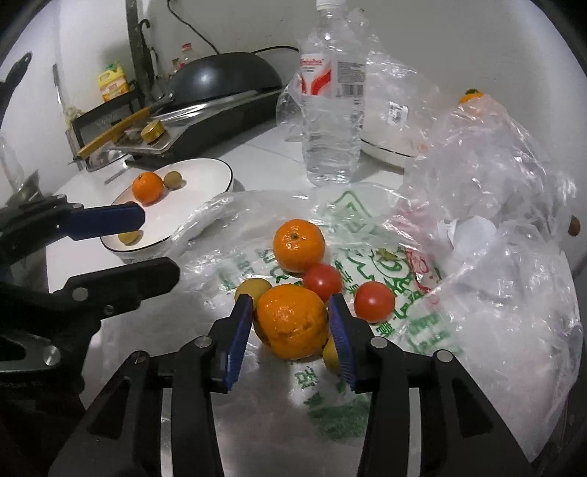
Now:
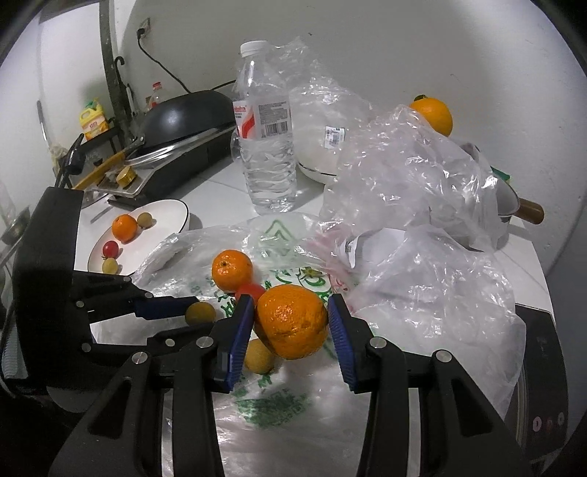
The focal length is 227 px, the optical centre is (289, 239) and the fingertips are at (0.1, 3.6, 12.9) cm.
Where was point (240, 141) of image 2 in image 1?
[304, 100]
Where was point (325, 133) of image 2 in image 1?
[388, 108]
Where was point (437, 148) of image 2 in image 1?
[530, 144]
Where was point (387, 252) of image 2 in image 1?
[479, 242]
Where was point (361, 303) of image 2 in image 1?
[448, 294]
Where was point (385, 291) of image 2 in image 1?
[471, 283]
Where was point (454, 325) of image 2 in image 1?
[531, 322]
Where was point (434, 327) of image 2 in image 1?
[512, 323]
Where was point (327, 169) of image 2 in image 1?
[389, 146]
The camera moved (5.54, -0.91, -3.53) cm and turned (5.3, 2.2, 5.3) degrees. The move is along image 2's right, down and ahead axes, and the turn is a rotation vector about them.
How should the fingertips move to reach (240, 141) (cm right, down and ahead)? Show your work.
Same point in image 1: (304, 100)
Lens distortion: too large to triangulate
Depth by eye ≈ 24.9 cm
Right of the camera ≈ -5.9 cm
Down from the camera ≈ -11.9 cm
Offset = (right, down, depth) - fingertips = (-5.9, -11.9, 24.9) - (0.1, 3.6, 12.9) = (-6.0, -15.5, 12.0) cm
Would closing now pinch that exact spot? no
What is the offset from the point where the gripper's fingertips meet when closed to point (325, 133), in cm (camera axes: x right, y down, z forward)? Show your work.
Same point in image 1: (388, 108)
Lens distortion: too large to triangulate
Depth by eye ≈ 30.5 cm
Right of the camera ≈ 5.2 cm
Down from the camera ≈ -15.7 cm
Offset = (right, down, depth) - fingertips = (5.2, -15.7, 30.5) - (0.1, 3.6, 12.9) = (5.1, -19.3, 17.6) cm
Would closing now pinch that exact spot? no
